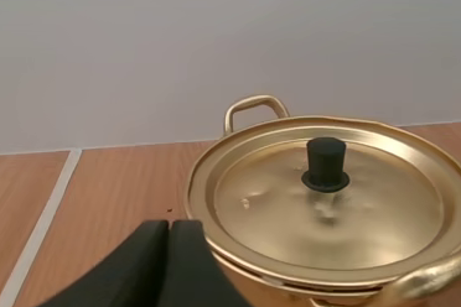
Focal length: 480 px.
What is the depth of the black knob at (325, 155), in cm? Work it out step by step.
True span ≈ 3.2 cm
Edge pixels: (325, 136), (325, 192)
Span in pixels = 192 - 136 = 56 px
Depth = focal length * true span / span in pixels = 480 * 3.2 / 56 = 27.4 cm
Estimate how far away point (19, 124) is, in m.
0.492
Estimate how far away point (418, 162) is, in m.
0.310
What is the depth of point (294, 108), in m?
0.490
